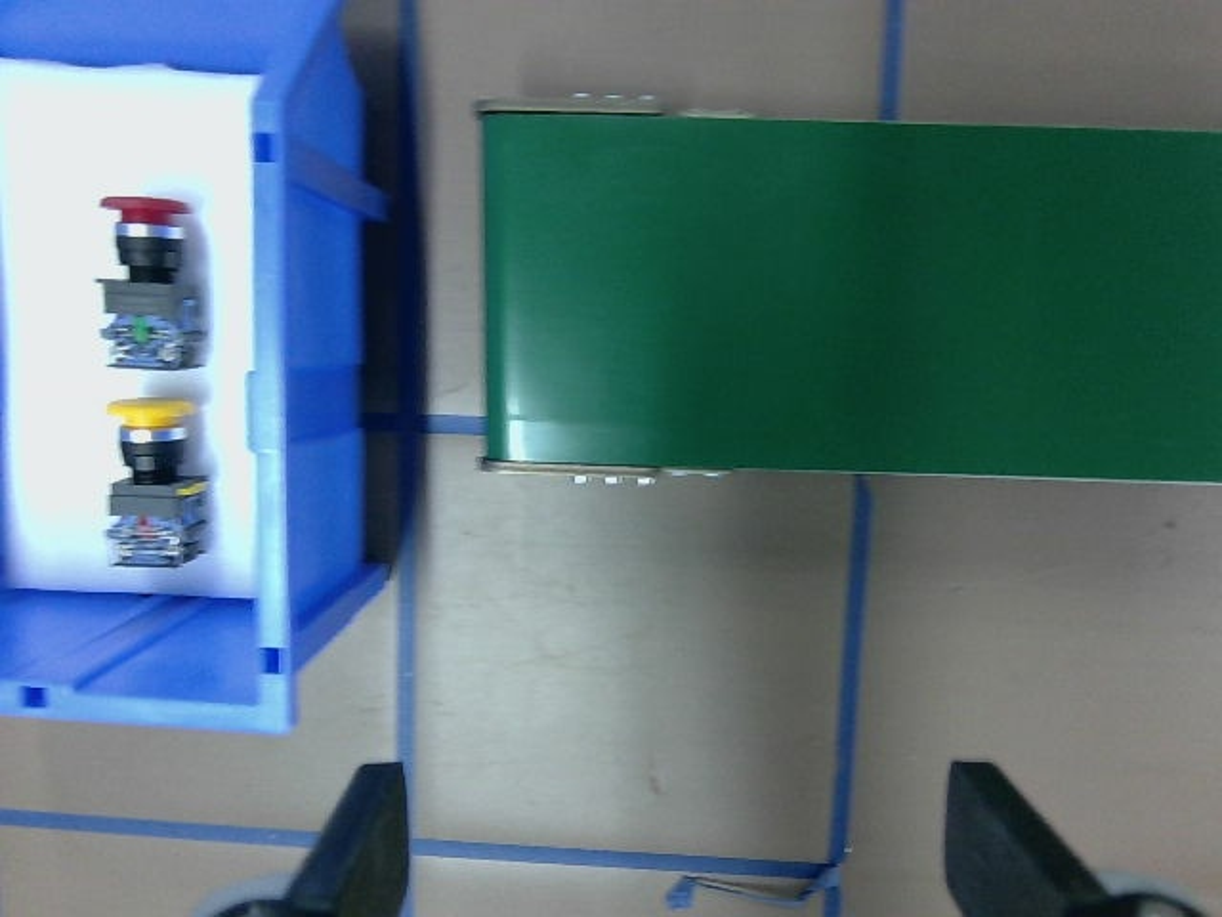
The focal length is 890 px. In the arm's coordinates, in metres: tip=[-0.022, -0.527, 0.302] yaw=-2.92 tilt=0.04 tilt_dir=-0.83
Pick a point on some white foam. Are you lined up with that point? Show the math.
White foam: at (86, 134)
Spot straight below the gripper: (656, 524)
Offset right in the image ≈ -0.268 m
Offset up in the image ≈ 0.198 m
Image right, in the arm's axes = (cos(yaw), sin(yaw)) = (cos(-2.92), sin(-2.92)) = (-0.976, -0.220)
Image up, in the arm's axes = (-sin(yaw), cos(yaw)) = (0.220, -0.976)
Move = offset right × image right + offset up × image up = -0.268 × (-0.976, -0.220) + 0.198 × (0.220, -0.976) = (0.305, -0.134) m
Target = tip + move = (-0.022, -0.527) + (0.305, -0.134) = (0.283, -0.661) m
Length of the move = √(0.305² + (-0.134)²) = 0.333 m
Lined up (within 0.02 m)? 0.333 ≥ 0.02, so no
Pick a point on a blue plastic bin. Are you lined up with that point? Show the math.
Blue plastic bin: at (104, 658)
Spot straight below the gripper: (656, 524)
Offset right in the image ≈ -0.233 m
Offset up in the image ≈ -0.037 m
Image right, in the arm's axes = (cos(yaw), sin(yaw)) = (cos(-2.92), sin(-2.92)) = (-0.976, -0.220)
Image up, in the arm's axes = (-sin(yaw), cos(yaw)) = (0.220, -0.976)
Move = offset right × image right + offset up × image up = -0.233 × (-0.976, -0.220) + (-0.037) × (0.220, -0.976) = (0.219, 0.087) m
Target = tip + move = (-0.022, -0.527) + (0.219, 0.087) = (0.197, -0.440) m
Length of the move = √(0.219² + 0.087²) = 0.236 m
Lined up (within 0.02 m)? 0.236 ≥ 0.02, so no
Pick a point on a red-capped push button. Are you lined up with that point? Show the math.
Red-capped push button: at (155, 211)
Spot straight below the gripper: (656, 524)
Offset right in the image ≈ -0.222 m
Offset up in the image ≈ 0.156 m
Image right, in the arm's axes = (cos(yaw), sin(yaw)) = (cos(-2.92), sin(-2.92)) = (-0.976, -0.220)
Image up, in the arm's axes = (-sin(yaw), cos(yaw)) = (0.220, -0.976)
Move = offset right × image right + offset up × image up = -0.222 × (-0.976, -0.220) + 0.156 × (0.220, -0.976) = (0.251, -0.103) m
Target = tip + move = (-0.022, -0.527) + (0.251, -0.103) = (0.229, -0.630) m
Length of the move = √(0.251² + (-0.103)²) = 0.271 m
Lined up (within 0.02 m)? 0.271 ≥ 0.02, so no
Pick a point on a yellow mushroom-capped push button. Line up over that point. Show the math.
Yellow mushroom-capped push button: at (138, 411)
Spot straight below the gripper: (656, 524)
Offset right in the image ≈ -0.236 m
Offset up in the image ≈ 0.066 m
Image right, in the arm's axes = (cos(yaw), sin(yaw)) = (cos(-2.92), sin(-2.92)) = (-0.976, -0.220)
Image up, in the arm's axes = (-sin(yaw), cos(yaw)) = (0.220, -0.976)
Move = offset right × image right + offset up × image up = -0.236 × (-0.976, -0.220) + 0.066 × (0.220, -0.976) = (0.245, -0.012) m
Target = tip + move = (-0.022, -0.527) + (0.245, -0.012) = (0.223, -0.539) m
Length of the move = √(0.245² + (-0.012)²) = 0.245 m
Lined up before moving (within 0.02 m)? 0.245 ≥ 0.02, so no
